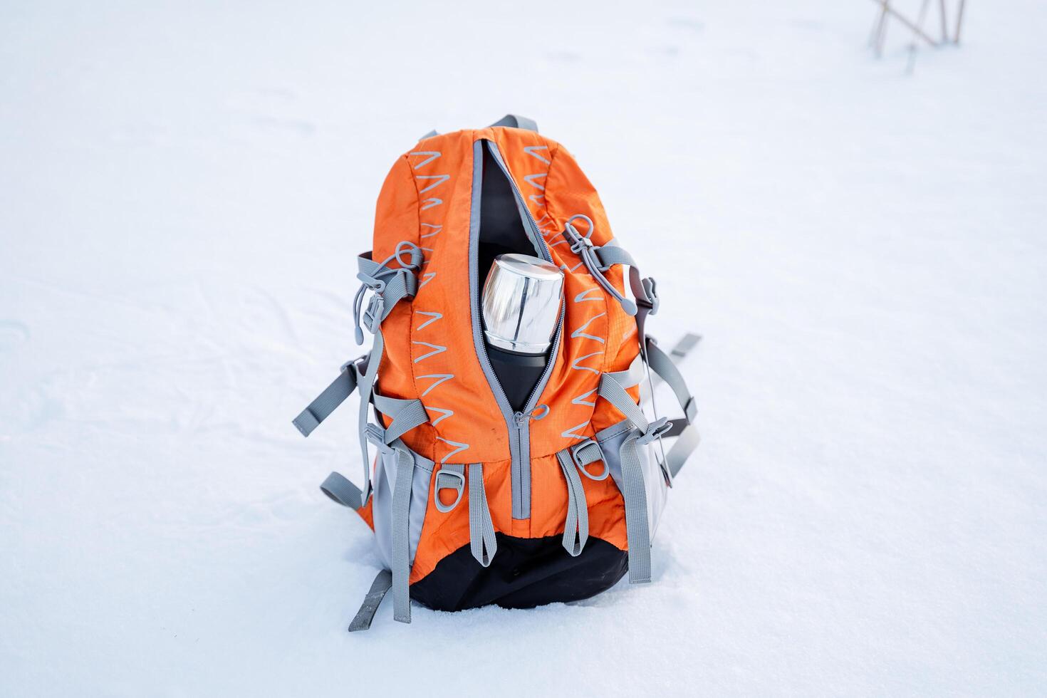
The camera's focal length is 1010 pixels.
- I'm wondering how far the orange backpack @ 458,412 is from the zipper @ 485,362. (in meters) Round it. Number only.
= 0.05
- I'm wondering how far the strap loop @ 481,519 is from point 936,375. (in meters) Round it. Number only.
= 0.63
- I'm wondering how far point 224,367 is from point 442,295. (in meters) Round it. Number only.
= 0.47
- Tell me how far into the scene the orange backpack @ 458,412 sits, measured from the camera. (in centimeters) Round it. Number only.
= 87
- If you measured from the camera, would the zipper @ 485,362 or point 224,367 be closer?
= zipper @ 485,362
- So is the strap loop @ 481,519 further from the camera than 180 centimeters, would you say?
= no
